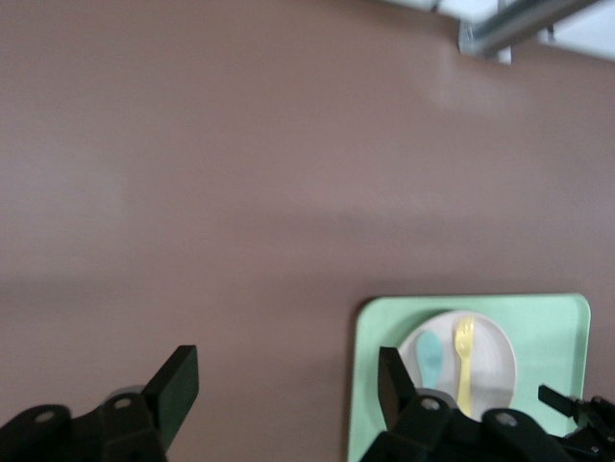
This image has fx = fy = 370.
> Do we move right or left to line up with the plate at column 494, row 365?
right
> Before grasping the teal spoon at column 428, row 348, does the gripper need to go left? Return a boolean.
false
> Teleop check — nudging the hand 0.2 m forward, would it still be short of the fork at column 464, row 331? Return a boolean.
true
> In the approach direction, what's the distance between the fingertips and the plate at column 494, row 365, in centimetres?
33.4
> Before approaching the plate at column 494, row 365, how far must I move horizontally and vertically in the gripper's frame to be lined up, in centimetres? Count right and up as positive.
26.3, -14.6
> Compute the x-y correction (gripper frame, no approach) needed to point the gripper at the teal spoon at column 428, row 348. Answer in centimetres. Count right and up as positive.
15.9, -10.8
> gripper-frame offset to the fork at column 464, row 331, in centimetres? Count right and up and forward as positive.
21.2, -9.2, 31.7
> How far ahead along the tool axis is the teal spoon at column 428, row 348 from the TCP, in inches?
11.8
